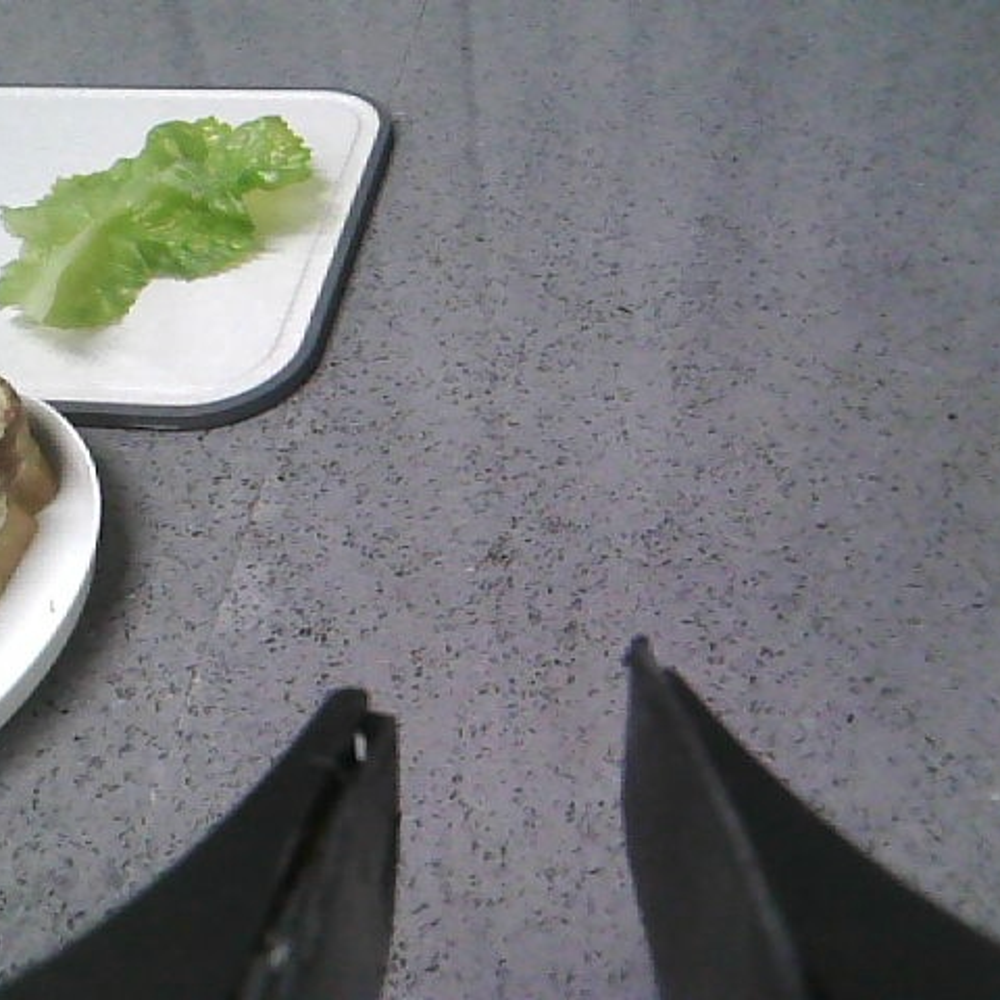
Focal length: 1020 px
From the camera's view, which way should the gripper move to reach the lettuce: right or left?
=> left
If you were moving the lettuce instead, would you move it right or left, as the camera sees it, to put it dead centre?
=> right
